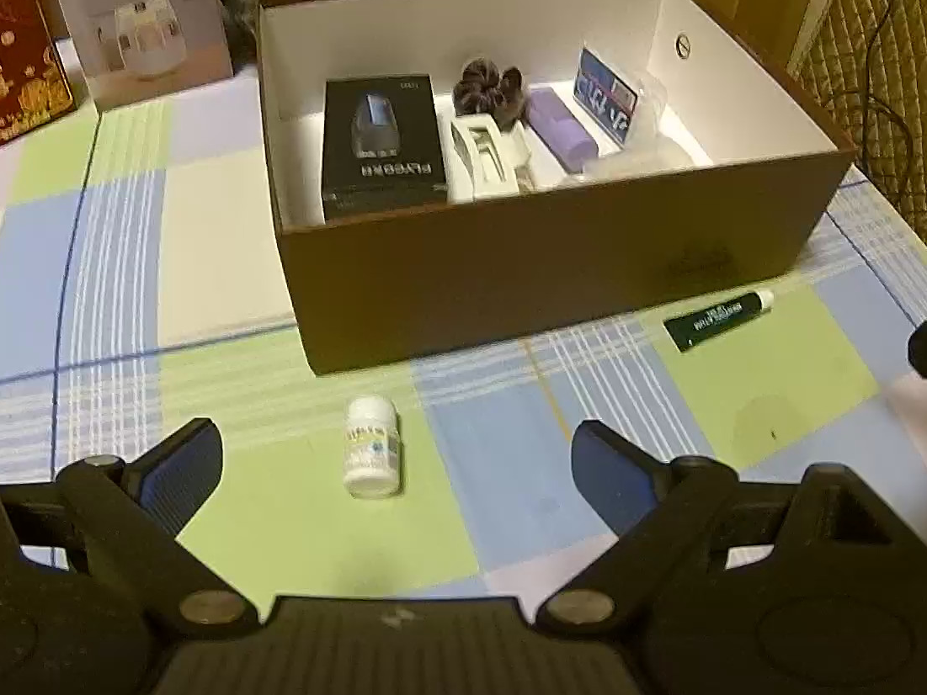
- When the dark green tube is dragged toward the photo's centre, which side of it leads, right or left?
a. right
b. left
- b
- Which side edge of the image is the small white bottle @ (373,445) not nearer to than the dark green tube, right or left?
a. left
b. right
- b
